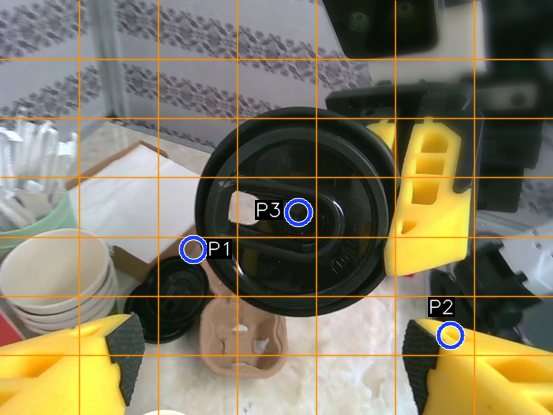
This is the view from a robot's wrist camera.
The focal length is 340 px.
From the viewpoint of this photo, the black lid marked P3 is 5.3 inches away.
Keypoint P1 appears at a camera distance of 21.0 inches.
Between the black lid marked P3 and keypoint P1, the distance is 16.7 inches.
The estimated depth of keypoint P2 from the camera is 3.2 inches.
